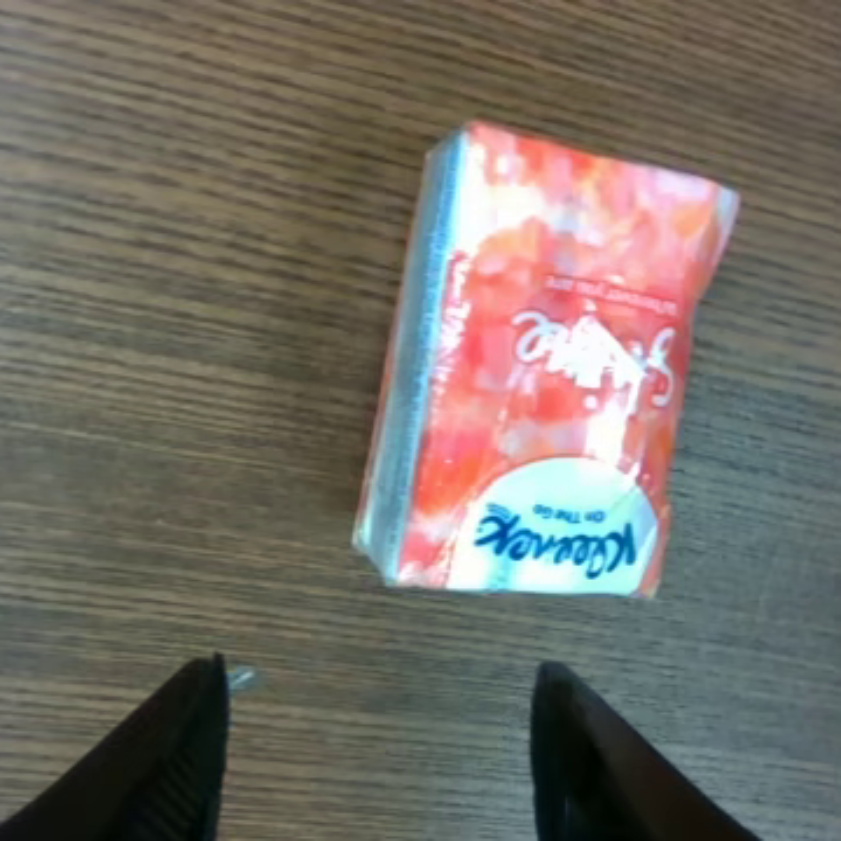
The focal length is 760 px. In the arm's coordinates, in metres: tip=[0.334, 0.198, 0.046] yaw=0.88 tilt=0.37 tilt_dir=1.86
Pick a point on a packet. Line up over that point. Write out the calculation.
Packet: pixel (568, 241)
Where the gripper would land: (319, 560)
Error right in the image ≈ 0.035 m
Error up in the image ≈ 0.059 m
Image right, in the arm's axes = (cos(yaw), sin(yaw)) = (cos(0.88), sin(0.88)) = (0.637, 0.771)
Image up, in the arm's axes = (-sin(yaw), cos(yaw)) = (-0.771, 0.637)
Move = error right × image right + error up × image up = 0.035 × (0.637, 0.771) + 0.059 × (-0.771, 0.637) = (-0.023, 0.065) m
Target = tip + move = (0.334, 0.198) + (-0.023, 0.065) = (0.311, 0.263) m
Length of the move = √((-0.023)² + 0.065²) = 0.069 m
Lined up before the move (within 0.02 m)? 0.069 ≥ 0.02, so no
